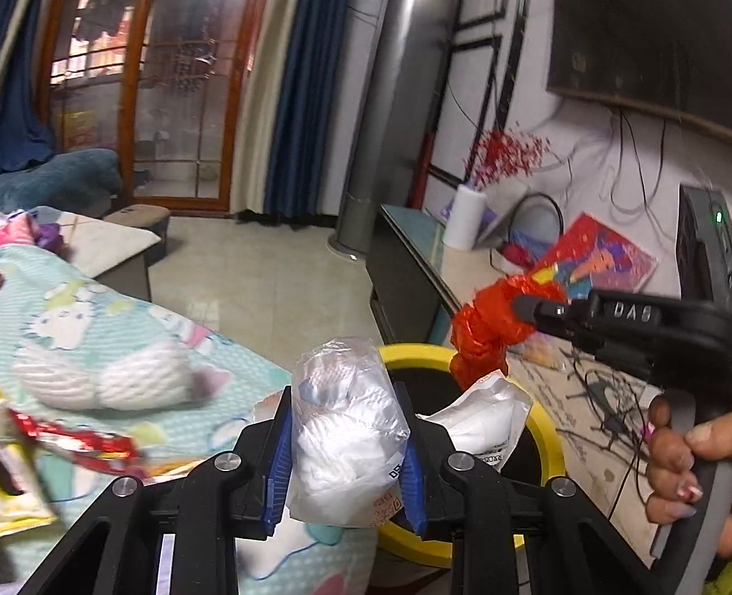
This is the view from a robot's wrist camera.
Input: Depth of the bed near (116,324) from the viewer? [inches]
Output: ~10.0 in.
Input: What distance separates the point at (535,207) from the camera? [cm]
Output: ~100.3 cm.
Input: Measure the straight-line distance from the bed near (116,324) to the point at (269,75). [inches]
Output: ~72.2 in.
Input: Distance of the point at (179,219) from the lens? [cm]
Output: ~194.9 cm.
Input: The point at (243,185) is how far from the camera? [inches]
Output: ~74.4 in.
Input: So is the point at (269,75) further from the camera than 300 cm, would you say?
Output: No.
